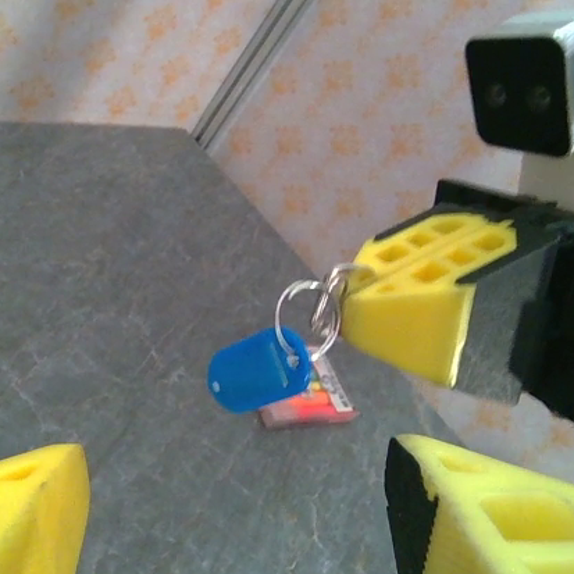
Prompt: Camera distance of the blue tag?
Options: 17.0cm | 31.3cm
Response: 17.0cm

